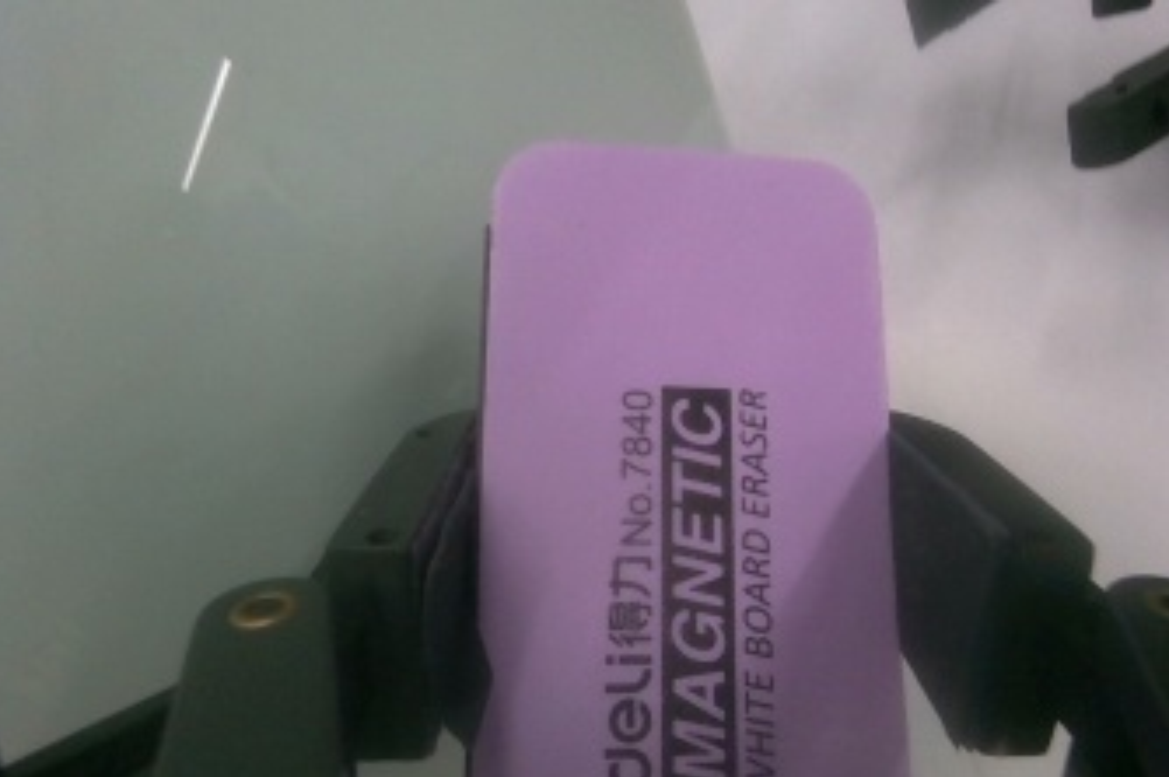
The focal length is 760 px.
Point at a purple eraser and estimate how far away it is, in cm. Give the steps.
Position in the image: (698, 712)
Edges: (481, 491), (887, 491)
Size in the image = 887 - 481 = 406 px
True size: about 4.5 cm
Depth = focal length * true size / size in the image = 760 * 4.5 / 406 = 8.4 cm
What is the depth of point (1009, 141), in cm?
30.5
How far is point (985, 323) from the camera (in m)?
0.249
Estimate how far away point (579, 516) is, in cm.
8.0
